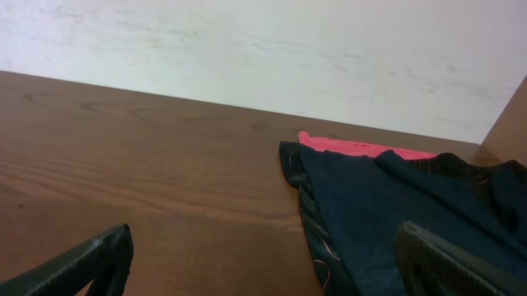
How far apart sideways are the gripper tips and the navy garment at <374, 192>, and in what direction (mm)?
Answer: 159 millimeters right.
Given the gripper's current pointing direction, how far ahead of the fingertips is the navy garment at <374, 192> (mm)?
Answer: 247 millimeters.
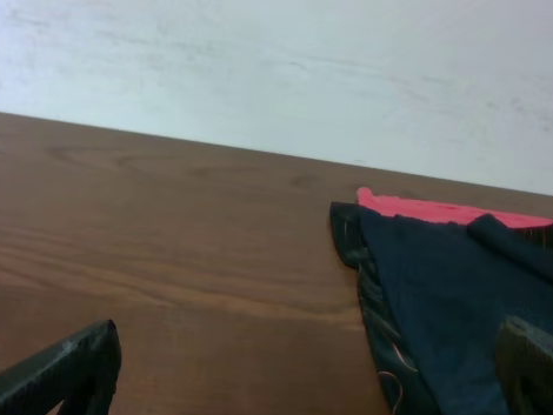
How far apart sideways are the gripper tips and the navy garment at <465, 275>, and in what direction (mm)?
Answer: 159 millimeters right.
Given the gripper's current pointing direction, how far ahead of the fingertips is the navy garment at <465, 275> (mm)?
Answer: 246 millimeters.
